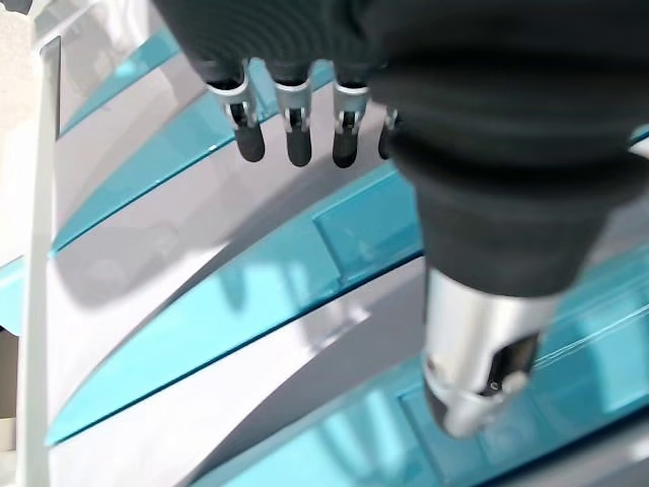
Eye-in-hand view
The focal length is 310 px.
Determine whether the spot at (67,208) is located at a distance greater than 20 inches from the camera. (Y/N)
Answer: N
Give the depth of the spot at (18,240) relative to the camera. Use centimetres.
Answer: About 28.3 centimetres
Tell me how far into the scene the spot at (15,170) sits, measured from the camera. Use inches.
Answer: About 13.4 inches
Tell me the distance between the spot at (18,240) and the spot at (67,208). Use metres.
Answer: About 0.059 metres
